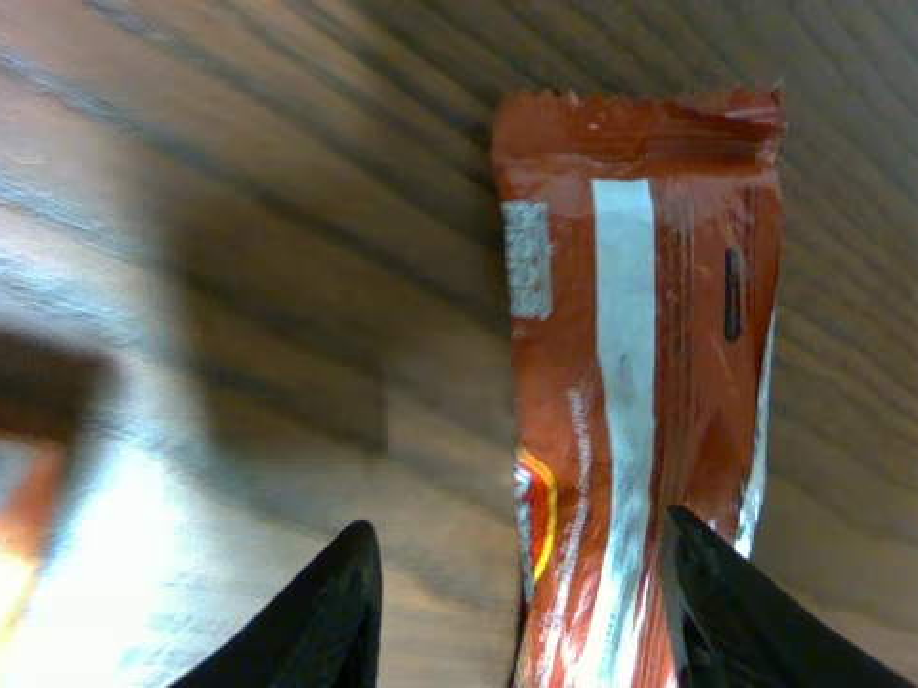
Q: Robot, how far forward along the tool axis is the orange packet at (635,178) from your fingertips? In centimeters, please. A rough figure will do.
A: 4
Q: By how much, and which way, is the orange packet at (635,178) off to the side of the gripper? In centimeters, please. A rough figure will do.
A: 2 to the right
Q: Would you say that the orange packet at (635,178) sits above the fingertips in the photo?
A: yes
